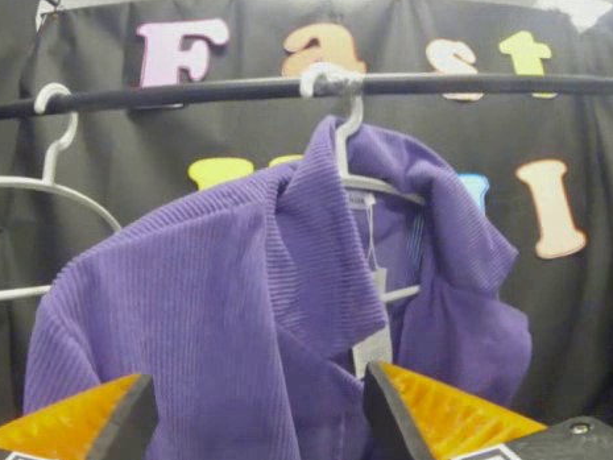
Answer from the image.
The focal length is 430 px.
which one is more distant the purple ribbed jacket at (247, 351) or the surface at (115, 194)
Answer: The surface at (115, 194)
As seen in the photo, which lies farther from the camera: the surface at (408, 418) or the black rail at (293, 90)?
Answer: The black rail at (293, 90)
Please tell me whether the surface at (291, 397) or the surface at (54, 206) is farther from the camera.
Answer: The surface at (54, 206)
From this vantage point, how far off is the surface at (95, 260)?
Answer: 188 mm
